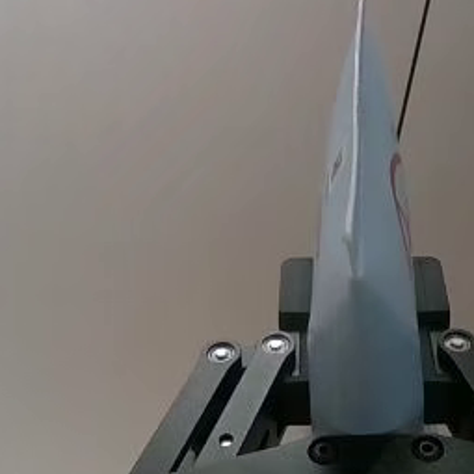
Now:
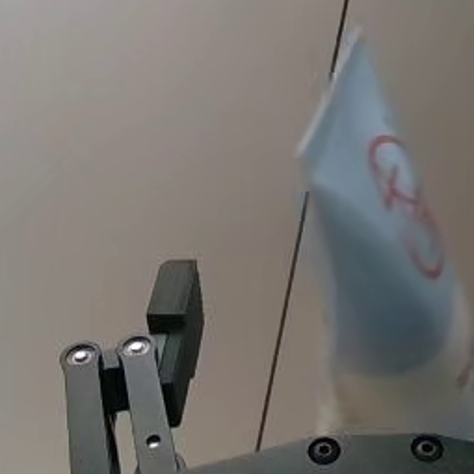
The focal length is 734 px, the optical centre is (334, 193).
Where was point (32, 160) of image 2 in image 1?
[120, 144]
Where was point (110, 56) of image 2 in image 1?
[196, 41]
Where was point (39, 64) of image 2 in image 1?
[128, 48]
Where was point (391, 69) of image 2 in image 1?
out of view
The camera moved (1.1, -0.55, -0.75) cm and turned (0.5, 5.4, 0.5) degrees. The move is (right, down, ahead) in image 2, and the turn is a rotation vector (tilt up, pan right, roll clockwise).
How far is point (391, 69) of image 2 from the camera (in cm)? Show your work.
In image 1: out of view, so can't triangulate
Depth by eye ≈ 63.7 cm
